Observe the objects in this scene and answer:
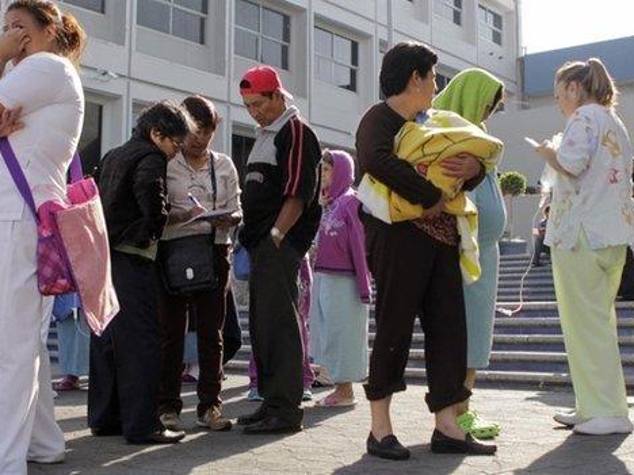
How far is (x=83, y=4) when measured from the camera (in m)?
20.0

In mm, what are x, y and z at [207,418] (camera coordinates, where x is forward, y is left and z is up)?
(5071, 606, -1010)

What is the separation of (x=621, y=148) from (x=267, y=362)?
2264 millimetres

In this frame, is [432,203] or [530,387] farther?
[530,387]

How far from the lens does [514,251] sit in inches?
873

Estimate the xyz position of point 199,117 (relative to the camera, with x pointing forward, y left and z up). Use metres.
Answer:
(5.22, 0.67, 0.69)

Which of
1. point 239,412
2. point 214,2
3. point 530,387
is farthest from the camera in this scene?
point 214,2

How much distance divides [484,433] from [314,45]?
22867mm

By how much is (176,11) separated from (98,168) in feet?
59.1

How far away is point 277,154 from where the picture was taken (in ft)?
16.3

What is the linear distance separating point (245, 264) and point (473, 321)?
3988mm

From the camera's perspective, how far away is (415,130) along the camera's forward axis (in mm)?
4180

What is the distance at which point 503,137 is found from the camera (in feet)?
109

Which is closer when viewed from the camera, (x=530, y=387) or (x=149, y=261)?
(x=149, y=261)

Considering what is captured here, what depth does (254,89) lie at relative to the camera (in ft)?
16.5

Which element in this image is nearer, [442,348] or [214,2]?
[442,348]

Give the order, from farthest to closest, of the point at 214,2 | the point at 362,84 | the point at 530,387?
the point at 362,84
the point at 214,2
the point at 530,387

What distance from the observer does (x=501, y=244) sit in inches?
877

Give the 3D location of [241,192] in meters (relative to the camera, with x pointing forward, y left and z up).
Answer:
(5.44, 0.45, 0.27)

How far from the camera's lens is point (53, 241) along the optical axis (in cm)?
364

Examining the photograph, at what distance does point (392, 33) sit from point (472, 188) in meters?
25.7

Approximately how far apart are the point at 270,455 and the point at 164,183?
1489 millimetres

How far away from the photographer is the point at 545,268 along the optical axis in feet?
51.2
